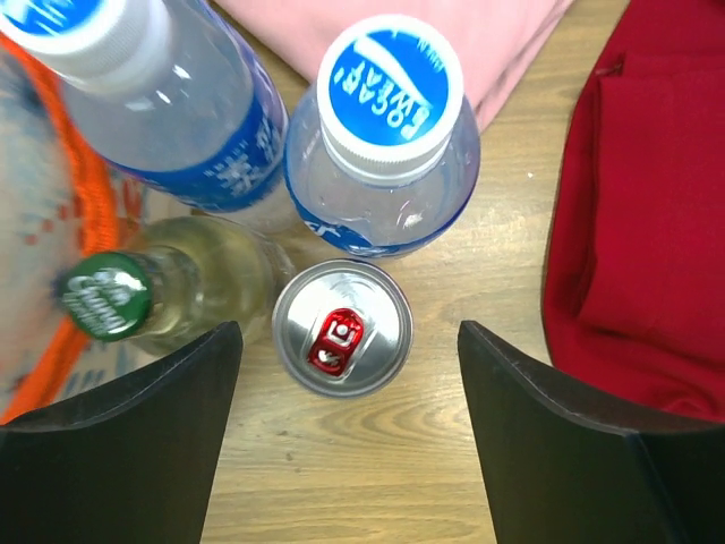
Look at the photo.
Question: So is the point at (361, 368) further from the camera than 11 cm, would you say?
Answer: yes

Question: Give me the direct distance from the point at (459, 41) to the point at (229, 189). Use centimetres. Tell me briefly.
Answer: distance from the point at (459, 41) to the point at (229, 189) is roughly 19.2 cm

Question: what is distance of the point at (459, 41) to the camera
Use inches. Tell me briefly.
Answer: The z-distance from the camera to the point at (459, 41) is 10.8 in.

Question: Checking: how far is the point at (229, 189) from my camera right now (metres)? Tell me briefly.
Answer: The depth of the point at (229, 189) is 0.163 m.

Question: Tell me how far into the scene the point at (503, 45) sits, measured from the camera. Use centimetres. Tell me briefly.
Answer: From the viewpoint of this photo, the point at (503, 45) is 27.6 cm away.

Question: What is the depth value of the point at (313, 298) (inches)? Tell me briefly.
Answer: The point at (313, 298) is at a depth of 6.4 in.

